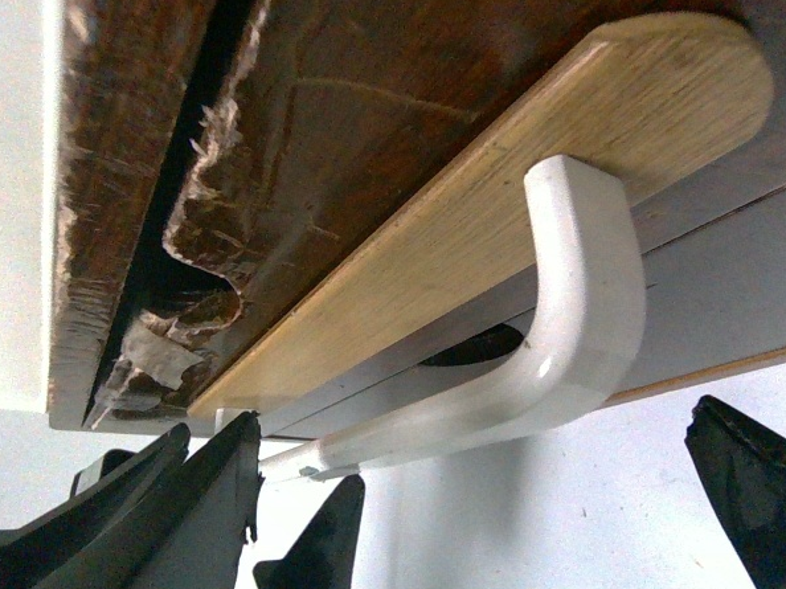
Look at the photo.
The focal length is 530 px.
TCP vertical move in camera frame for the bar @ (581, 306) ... Up.
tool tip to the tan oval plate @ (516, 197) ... 5cm.
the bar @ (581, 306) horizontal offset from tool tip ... Right 1cm.
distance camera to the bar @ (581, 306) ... 6cm.
